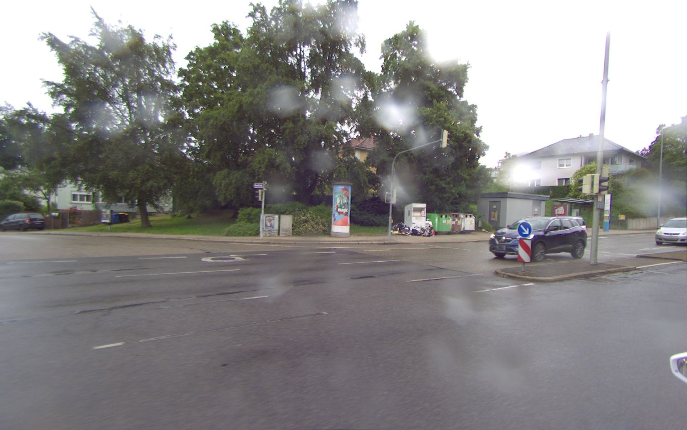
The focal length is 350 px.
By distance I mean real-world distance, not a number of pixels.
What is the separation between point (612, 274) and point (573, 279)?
1.89 metres

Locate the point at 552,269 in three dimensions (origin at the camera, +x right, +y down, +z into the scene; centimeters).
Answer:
(548, 132, 938)

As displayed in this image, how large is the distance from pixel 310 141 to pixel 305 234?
5.72m

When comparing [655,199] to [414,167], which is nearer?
[414,167]

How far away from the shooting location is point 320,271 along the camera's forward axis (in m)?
9.63

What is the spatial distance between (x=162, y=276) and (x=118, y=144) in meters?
22.2

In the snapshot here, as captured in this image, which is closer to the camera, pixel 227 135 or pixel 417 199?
pixel 227 135

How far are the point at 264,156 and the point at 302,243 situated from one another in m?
7.19

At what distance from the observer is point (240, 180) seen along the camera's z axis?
24.9m

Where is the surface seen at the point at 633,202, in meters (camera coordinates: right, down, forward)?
(29.98, -1.49, 36.79)

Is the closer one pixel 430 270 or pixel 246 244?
pixel 430 270

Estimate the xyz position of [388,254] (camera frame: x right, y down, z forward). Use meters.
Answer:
(1.66, 1.40, 13.96)

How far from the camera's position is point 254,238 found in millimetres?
20277

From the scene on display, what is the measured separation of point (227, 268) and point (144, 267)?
217cm

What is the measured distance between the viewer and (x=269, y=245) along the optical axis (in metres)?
16.7

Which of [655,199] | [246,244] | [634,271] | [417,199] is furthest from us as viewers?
[655,199]

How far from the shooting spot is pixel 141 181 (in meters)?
26.5

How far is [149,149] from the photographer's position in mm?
27333

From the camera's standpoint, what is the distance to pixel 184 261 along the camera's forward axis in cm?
1083

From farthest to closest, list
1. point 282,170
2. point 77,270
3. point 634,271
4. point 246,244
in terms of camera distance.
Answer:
point 282,170, point 246,244, point 634,271, point 77,270

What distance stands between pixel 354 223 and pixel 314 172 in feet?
19.1

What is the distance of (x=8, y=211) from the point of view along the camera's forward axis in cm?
3539

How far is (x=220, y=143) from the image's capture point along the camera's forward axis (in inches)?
1094
